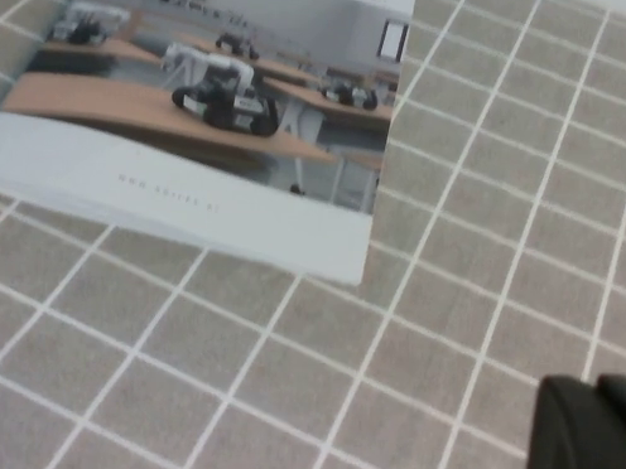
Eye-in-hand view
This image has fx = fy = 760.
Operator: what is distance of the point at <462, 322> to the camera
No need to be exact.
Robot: 39 cm
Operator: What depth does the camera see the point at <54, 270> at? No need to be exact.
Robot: 36 cm
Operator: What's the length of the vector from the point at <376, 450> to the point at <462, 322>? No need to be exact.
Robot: 8 cm
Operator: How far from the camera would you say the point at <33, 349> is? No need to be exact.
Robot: 34 cm
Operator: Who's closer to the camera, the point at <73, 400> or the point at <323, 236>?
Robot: the point at <73, 400>
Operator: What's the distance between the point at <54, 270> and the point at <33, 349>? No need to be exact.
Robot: 4 cm
